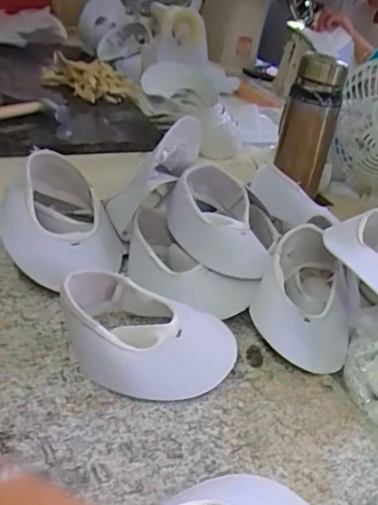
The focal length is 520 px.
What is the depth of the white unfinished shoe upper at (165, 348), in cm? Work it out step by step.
Edge pixels: (60, 292), (232, 369)
Actual span ≈ 16.4 cm
Span in pixels = √((232 - 60)² + (369 - 292)²) = 188 px
Distance = focal length · actual span / span in pixels = 520 · 16.4 / 188 = 45.4 cm
